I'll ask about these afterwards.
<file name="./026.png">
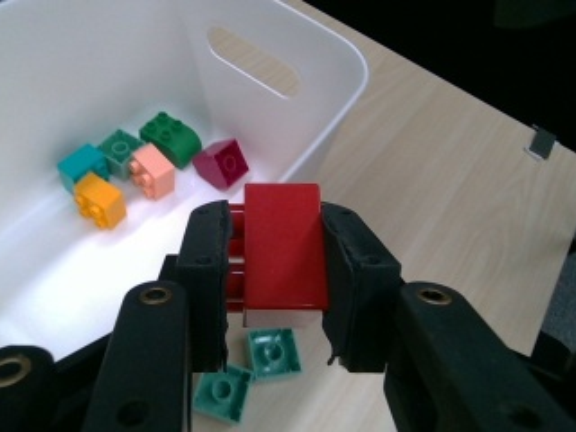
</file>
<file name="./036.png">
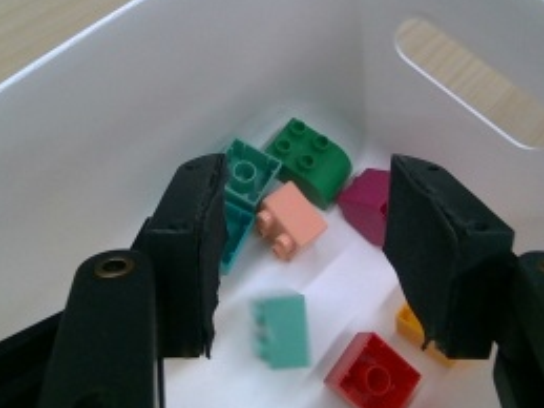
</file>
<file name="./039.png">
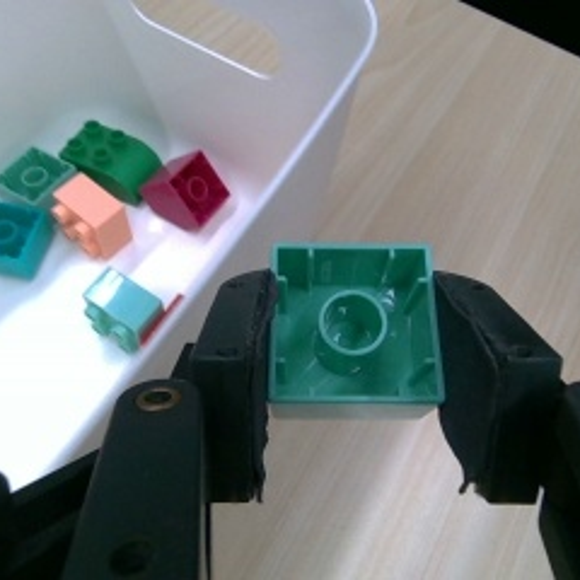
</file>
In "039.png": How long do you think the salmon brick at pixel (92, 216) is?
43 mm
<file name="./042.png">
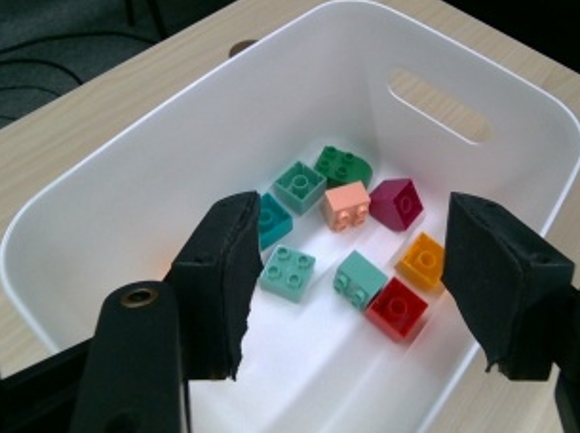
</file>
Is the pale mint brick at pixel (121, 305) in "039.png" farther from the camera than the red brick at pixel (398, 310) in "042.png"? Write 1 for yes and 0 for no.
0
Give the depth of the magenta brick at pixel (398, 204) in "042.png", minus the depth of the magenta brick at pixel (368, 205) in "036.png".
80 mm
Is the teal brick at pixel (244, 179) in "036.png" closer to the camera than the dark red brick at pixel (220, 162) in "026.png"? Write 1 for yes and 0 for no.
1
